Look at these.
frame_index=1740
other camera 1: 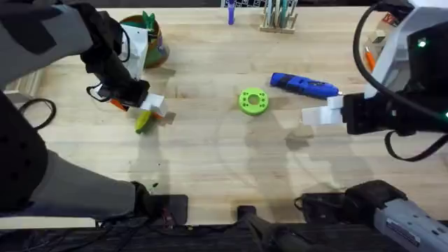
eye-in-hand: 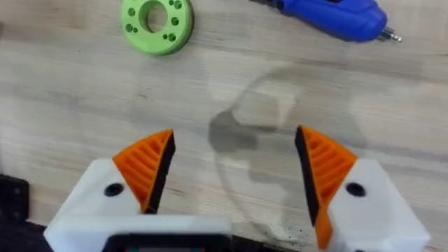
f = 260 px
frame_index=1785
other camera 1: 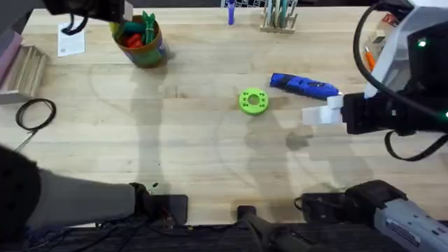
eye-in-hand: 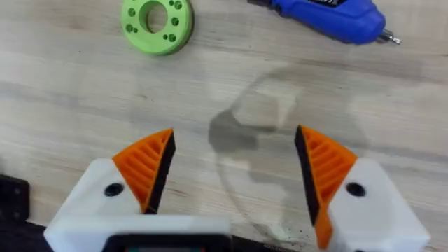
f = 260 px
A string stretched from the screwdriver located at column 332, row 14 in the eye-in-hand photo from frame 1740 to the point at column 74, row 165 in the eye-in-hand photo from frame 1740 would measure 0.41 m.
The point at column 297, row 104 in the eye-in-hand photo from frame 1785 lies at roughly 0.32 m from the camera.
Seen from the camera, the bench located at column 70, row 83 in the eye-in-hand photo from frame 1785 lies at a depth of 0.37 m.
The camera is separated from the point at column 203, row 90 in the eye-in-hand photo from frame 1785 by 0.34 m.
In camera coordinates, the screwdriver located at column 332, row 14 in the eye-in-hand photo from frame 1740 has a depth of 0.26 m.
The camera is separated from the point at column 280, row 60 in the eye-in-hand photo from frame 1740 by 0.31 m.
